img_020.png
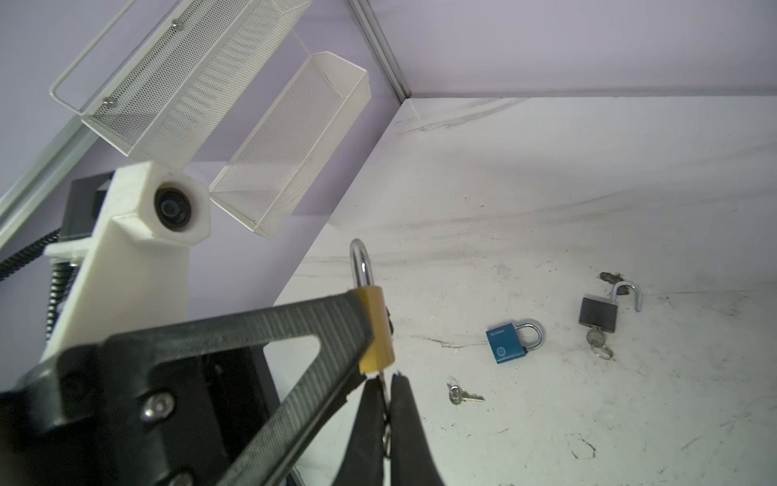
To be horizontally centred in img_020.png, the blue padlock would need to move left.
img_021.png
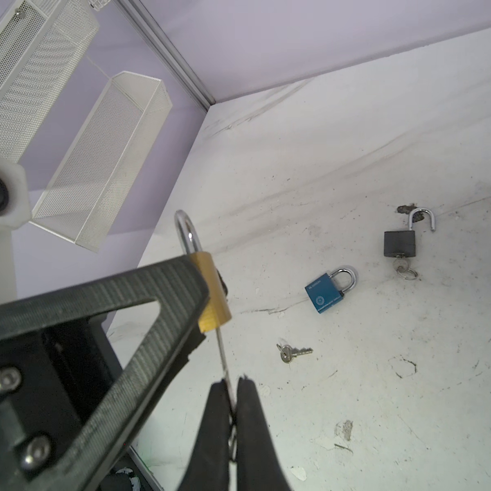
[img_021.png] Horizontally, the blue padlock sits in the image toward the right.
